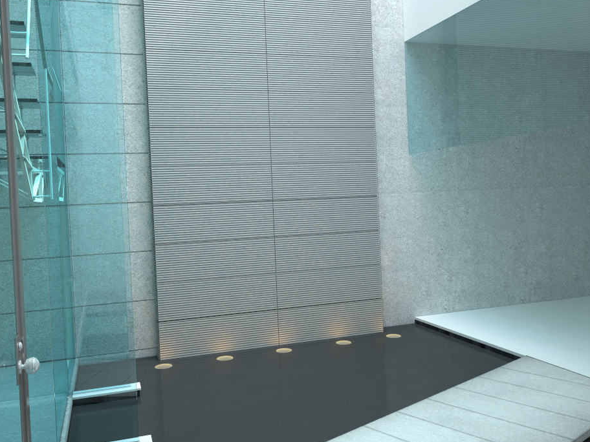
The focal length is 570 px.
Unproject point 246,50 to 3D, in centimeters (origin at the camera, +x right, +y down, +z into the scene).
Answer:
(-41, -143, 478)

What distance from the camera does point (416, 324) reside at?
18.1 ft

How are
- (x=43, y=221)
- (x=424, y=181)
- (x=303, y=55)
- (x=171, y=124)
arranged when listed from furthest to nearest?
(x=424, y=181) → (x=303, y=55) → (x=171, y=124) → (x=43, y=221)

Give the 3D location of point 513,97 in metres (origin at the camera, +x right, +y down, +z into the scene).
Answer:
(1.56, -0.88, 4.06)

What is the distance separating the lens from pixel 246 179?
479 cm

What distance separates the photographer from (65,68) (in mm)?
2749

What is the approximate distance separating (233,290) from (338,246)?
1013 mm

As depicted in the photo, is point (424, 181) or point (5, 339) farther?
point (424, 181)

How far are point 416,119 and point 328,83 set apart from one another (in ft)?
3.06

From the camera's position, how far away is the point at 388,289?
215 inches

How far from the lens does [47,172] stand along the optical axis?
8.98 feet

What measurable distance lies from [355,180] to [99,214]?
2759 millimetres

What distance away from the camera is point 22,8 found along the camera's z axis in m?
2.24

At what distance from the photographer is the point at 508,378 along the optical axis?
362 cm

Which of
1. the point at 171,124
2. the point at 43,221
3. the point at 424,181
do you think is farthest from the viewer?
the point at 424,181

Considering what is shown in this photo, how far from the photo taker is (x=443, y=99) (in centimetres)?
489

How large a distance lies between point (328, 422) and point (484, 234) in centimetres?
327

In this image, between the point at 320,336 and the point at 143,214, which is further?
the point at 320,336

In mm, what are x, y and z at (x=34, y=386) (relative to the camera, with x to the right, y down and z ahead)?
(-933, 594, 2073)

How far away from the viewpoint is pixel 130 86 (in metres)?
4.66

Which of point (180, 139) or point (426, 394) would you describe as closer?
point (426, 394)

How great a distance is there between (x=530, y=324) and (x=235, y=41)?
3533 mm

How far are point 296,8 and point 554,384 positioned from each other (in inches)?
139
